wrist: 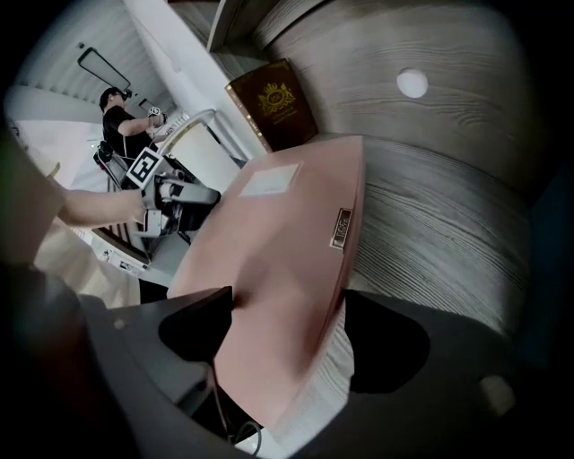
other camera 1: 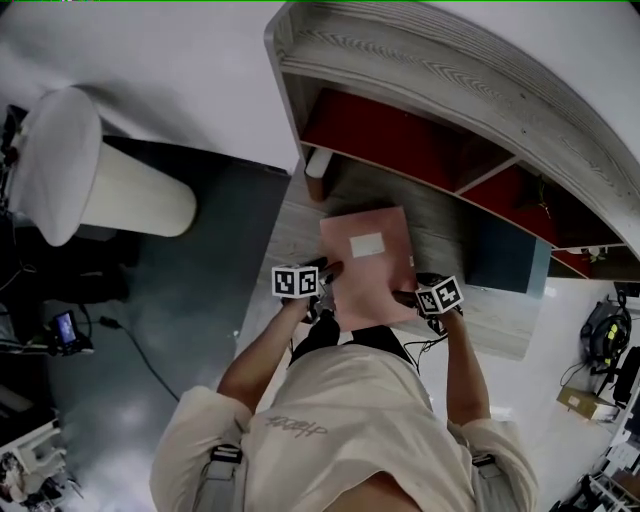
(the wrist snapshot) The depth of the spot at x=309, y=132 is 33.5 cm.
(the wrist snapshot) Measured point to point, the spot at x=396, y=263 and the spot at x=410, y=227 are 4.8 cm apart.
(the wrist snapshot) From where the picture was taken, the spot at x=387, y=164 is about 18.5 cm away.
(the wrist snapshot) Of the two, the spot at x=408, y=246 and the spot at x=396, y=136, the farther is the spot at x=396, y=136.
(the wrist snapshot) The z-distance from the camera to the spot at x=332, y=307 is 7.2 cm.
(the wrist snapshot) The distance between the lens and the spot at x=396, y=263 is 11.6 cm.
